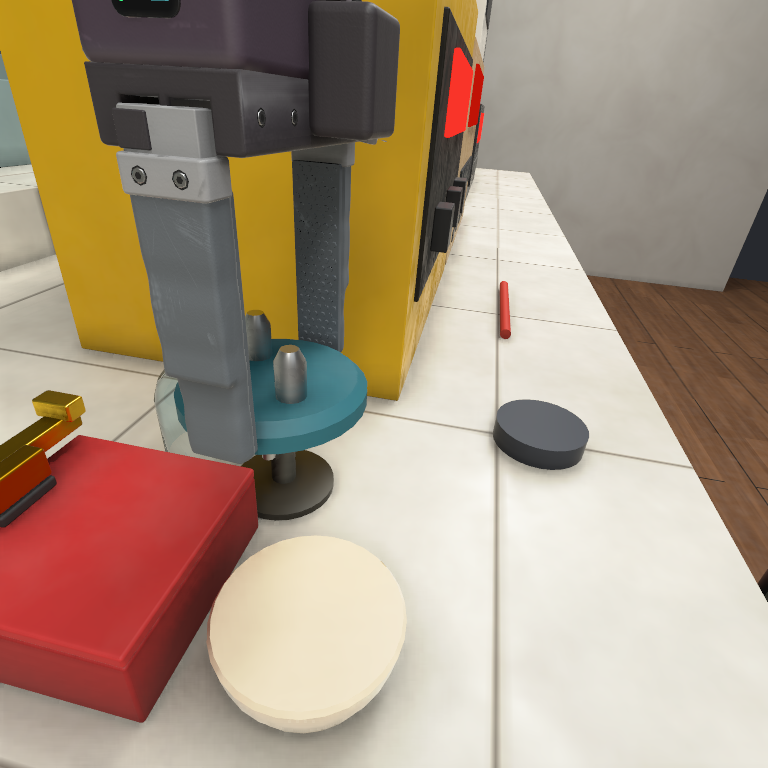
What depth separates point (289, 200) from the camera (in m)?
0.453

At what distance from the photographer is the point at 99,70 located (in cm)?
12.6

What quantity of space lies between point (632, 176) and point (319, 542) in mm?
4482

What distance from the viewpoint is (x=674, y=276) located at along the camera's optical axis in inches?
164.14

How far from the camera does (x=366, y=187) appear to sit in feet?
1.423

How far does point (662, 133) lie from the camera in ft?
12.141

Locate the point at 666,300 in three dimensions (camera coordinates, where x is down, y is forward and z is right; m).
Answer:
(-0.667, 3.834, 2.257)

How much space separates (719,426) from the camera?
2241mm

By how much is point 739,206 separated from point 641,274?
82.8cm

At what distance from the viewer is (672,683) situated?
0.285 m

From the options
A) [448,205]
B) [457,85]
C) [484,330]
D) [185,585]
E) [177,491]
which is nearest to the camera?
[185,585]

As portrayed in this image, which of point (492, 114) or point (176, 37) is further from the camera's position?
point (492, 114)

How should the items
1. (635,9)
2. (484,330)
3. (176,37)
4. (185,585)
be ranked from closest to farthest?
(176,37), (185,585), (484,330), (635,9)

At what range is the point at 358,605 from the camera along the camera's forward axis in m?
0.273

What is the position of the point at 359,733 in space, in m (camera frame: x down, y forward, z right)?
(0.183, 0.251, -0.013)

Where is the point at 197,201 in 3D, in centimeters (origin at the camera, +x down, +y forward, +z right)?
(-5.0, 13.0, -5.1)

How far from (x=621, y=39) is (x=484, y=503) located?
14.275 ft

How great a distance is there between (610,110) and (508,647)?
4.417 meters

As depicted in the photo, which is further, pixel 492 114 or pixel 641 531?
pixel 492 114

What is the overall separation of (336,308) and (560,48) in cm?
435.0

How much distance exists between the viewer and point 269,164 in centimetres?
44.1

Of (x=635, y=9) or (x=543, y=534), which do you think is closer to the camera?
(x=543, y=534)

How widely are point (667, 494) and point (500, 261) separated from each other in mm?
753
